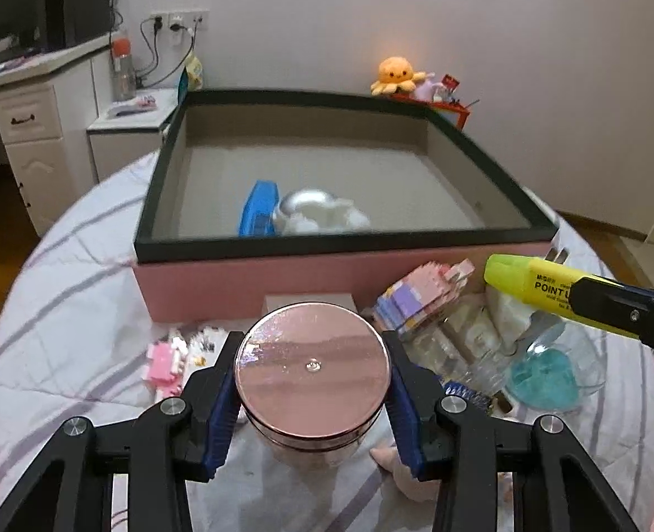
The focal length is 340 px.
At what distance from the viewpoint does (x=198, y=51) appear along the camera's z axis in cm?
109.6

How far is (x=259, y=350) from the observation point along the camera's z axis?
0.095 m

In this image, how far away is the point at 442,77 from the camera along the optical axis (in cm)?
124.9

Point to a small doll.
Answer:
[401,465]

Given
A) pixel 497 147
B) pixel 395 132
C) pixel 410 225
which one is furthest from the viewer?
pixel 497 147

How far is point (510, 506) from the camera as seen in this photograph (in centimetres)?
12.5

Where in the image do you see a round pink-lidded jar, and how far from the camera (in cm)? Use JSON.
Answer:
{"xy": [313, 373], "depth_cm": 9.2}

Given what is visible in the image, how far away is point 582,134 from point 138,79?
225.7 centimetres

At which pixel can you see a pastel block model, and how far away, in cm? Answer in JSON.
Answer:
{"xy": [423, 292], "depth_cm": 16.6}

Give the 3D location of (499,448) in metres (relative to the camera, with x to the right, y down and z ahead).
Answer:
(0.041, 0.043, 0.065)

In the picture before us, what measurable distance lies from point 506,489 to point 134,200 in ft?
1.057

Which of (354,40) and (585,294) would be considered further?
(354,40)

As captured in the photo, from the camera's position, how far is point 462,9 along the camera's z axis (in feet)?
3.367

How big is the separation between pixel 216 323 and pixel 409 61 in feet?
4.577

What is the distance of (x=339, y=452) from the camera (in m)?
0.095

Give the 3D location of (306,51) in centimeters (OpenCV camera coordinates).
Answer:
(-6.9, -83.6, 115.4)

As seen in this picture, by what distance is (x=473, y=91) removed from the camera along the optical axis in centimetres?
129.2

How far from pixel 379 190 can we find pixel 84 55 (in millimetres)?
1170

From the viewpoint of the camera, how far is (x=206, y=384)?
87 mm

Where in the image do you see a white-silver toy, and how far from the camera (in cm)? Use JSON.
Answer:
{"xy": [318, 214], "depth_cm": 18.1}
